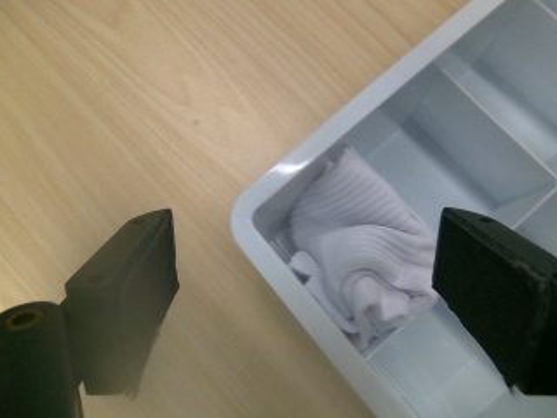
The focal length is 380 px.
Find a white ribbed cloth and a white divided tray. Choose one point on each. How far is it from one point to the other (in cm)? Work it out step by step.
White ribbed cloth: at (364, 242), depth ≈ 15.9 cm
White divided tray: at (493, 126), depth ≈ 17.5 cm
Gap across the image ≈ 8.3 cm
Depth gap = 17.5 − 15.9 = 1.6 cm
Distance = √(gap across the image² + depth gap²) = √(8.3² + 1.6²) = 8.5 cm
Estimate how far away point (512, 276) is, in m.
0.07
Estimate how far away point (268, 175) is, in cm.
15.0
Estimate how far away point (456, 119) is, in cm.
19.4
